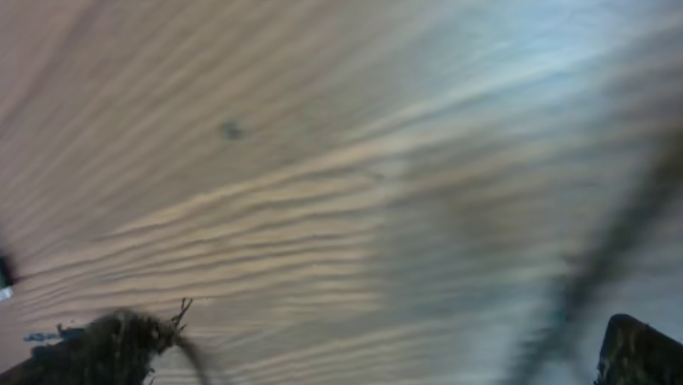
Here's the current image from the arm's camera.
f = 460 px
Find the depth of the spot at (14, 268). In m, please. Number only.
0.355
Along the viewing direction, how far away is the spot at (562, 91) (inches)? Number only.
5.5
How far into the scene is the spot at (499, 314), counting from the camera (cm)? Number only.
16.9
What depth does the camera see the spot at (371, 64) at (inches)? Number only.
6.7
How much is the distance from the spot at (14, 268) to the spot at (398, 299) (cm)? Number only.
30.8
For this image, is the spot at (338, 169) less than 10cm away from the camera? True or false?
False
